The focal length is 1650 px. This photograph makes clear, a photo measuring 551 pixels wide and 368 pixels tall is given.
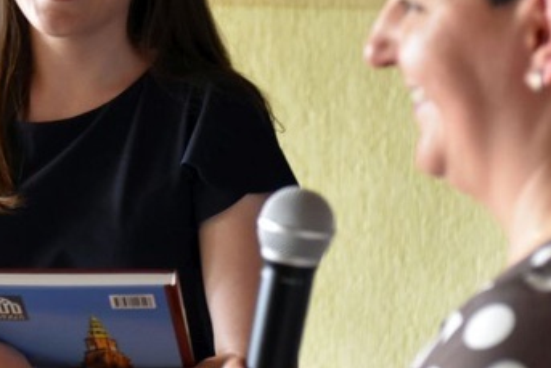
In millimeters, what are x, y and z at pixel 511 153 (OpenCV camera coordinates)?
(144, -19, 1015)

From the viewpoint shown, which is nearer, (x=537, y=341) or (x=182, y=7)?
(x=537, y=341)

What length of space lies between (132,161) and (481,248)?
149 cm

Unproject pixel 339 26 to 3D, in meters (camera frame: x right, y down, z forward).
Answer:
(0.13, -0.32, 3.32)

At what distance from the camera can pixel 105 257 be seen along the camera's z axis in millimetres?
1897

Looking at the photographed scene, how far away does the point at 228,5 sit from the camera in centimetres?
336

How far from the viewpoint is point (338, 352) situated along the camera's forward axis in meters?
3.37

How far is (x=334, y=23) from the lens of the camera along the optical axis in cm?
332

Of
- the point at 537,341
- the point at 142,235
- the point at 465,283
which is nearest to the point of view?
the point at 537,341

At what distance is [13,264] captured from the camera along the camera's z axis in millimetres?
1927

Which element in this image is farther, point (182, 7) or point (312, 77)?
point (312, 77)

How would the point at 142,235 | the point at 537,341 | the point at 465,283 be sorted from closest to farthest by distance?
1. the point at 537,341
2. the point at 142,235
3. the point at 465,283

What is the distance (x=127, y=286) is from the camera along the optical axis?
5.59 ft

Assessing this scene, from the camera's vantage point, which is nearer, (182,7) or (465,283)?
(182,7)

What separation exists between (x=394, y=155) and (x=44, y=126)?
4.69ft

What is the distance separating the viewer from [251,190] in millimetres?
1915

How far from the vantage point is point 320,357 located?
11.1 ft

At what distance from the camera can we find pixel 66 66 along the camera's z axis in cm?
201

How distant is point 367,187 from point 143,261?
1.47 meters

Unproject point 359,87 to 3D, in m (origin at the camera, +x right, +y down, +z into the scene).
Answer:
(0.17, -0.19, 3.31)

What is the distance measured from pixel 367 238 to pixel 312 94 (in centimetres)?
31

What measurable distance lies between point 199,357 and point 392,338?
4.71ft

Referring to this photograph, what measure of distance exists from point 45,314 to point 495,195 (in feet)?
2.73
